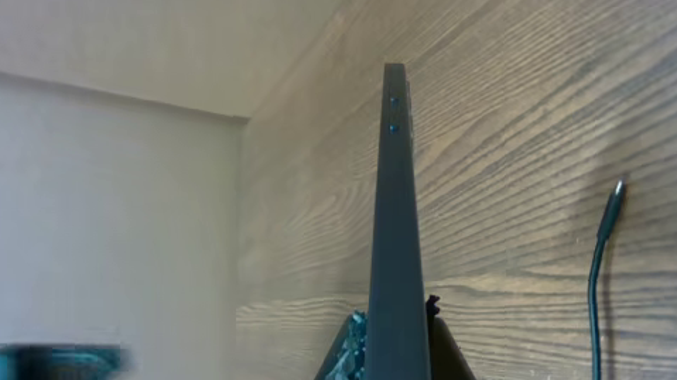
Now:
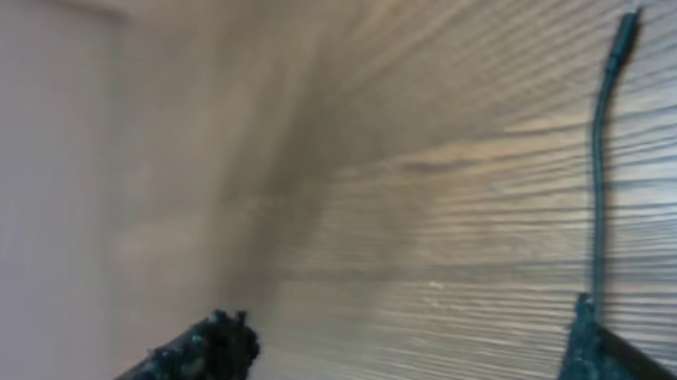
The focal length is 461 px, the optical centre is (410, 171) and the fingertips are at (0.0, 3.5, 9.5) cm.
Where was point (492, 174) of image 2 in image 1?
[522, 307]
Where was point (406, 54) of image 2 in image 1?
[454, 191]
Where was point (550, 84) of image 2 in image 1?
[562, 236]
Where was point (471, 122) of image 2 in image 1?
[504, 258]
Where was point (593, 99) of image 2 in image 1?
[594, 255]
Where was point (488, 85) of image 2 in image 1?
[516, 229]
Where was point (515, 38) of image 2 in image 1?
[535, 192]
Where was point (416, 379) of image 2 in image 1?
out of view
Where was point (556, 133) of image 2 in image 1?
[568, 280]
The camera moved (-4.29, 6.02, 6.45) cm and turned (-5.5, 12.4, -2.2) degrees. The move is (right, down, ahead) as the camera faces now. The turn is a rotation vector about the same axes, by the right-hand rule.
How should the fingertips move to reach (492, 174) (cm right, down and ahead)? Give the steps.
Same point in image 1: (522, 307)
Lens distortion: small
Corrected for the turn = (522, 307) rotated by (5.5, -12.4, 2.2) degrees = (415, 259)
Parallax in y = 259 - 174 = 85 px
Pixels from centre = 259 - 171 = 88 px
Depth = (focal length * move down - pixels from centre * move ahead) / parallax = (461 * 6.02 - 88 * 6.45) / 85 = (2775.22 - 567.6) / 85 = 2207.62 / 85 = 26.0 cm
Right of the camera = (x - centre x) * depth / focal length = (492 - 410) * 26.0 / 461 = 4.6 cm
Down from the camera = (y - centre y) * depth / focal length = (174 - 171) * 26.0 / 461 = 0.2 cm
Offset = (right, down, depth) - fingertips = (4.6, 0.2, 26.0) - (0.0, 3.5, 9.5) = (4.6, -3.3, 16.5) cm
Would the fingertips close on that exact spot? no
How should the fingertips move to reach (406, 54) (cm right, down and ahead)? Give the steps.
Same point in image 1: (454, 191)
Lens distortion: small
Corrected for the turn = (454, 191) rotated by (5.5, -12.4, 2.2) degrees = (354, 146)
Parallax in y = 146 - 54 = 92 px
Pixels from centre = 146 - 171 = -25 px
Depth = (focal length * move down - pixels from centre * move ahead) / parallax = (461 * 6.02 - (-25) * 6.45) / 92 = (2775.22 - (-161.25)) / 92 = 2936.47 / 92 = 31.9 cm
Right of the camera = (x - centre x) * depth / focal length = (406 - 410) * 31.9 / 461 = -0.3 cm
Down from the camera = (y - centre y) * depth / focal length = (54 - 171) * 31.9 / 461 = -8.1 cm
Offset = (right, down, depth) - fingertips = (-0.3, -8.1, 31.9) - (0.0, 3.5, 9.5) = (-0.3, -11.6, 22.4) cm
Would the fingertips close on that exact spot? no
